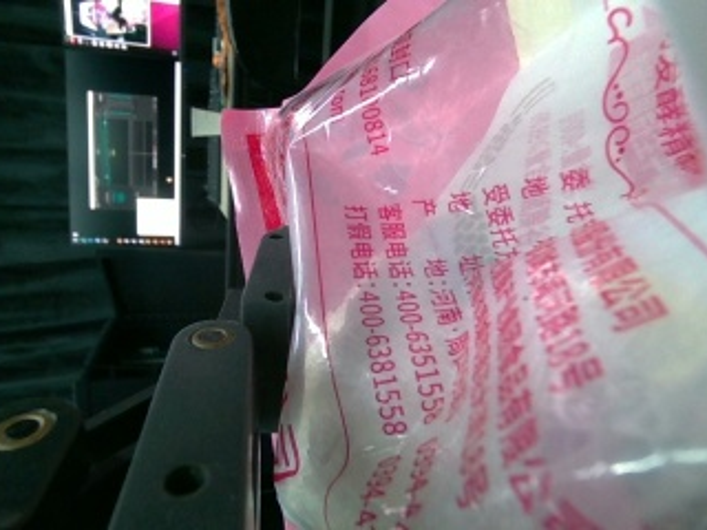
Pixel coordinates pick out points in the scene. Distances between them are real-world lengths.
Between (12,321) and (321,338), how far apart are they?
266.4cm

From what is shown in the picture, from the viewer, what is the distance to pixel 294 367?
0.08m

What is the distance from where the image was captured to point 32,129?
2.10m

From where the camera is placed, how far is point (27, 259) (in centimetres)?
217.0

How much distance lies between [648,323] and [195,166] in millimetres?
2086

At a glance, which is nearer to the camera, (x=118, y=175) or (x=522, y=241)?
(x=522, y=241)

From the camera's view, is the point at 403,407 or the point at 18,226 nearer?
the point at 403,407

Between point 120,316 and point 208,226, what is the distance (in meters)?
0.56

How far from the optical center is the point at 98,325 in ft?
7.50

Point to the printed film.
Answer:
(482, 288)

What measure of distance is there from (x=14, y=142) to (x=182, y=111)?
0.83 metres

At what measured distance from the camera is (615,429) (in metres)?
0.06

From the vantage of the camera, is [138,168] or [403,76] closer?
[403,76]

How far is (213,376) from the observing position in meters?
0.07

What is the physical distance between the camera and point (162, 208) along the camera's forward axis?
200.1cm

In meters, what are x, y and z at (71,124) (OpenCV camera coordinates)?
(-1.143, -0.570, 1.887)

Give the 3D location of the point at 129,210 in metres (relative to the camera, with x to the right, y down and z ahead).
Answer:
(-0.944, -0.228, 1.973)

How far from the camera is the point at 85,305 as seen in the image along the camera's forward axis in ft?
7.42
